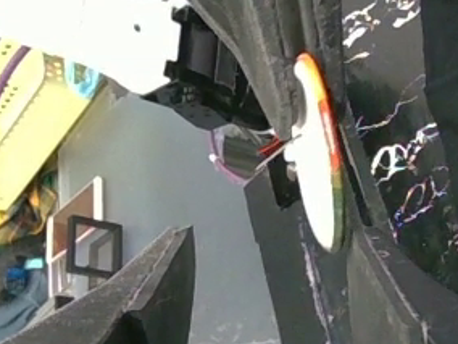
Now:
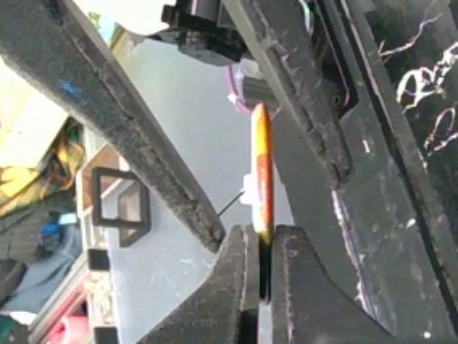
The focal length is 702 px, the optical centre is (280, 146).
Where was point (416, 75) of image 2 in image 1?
[391, 150]
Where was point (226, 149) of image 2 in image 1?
[199, 208]
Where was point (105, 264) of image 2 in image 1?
hidden
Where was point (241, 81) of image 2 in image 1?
[222, 142]
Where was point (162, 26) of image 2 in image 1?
[162, 81]
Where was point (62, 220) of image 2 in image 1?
[28, 265]
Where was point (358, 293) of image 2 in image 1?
out of view
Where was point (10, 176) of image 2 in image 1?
out of view
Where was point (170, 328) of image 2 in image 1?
on the gripper
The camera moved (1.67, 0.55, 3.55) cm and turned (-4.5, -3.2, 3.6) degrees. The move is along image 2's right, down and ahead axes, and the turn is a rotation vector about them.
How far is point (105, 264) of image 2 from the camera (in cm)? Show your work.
Same point in image 1: hidden, so can't triangulate
Estimated depth ≈ 92.7 cm
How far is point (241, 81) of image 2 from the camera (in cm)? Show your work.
Same point in image 1: (222, 142)
Lens distortion: small
With the camera's turn undone = (222, 142) rotated by (4.5, 3.2, -3.6) degrees = (259, 89)
Shift in x = 259 - 241 = 18 px
Pixels from centre = 259 - 280 = -21 px
Depth = (focal length * move right - pixels from centre * move ahead) / shift = (702 * 1.67 - (-21) * 3.55) / 18 = (1172.34 - (-74.55)) / 18 = 1246.89 / 18 = 69.3 cm
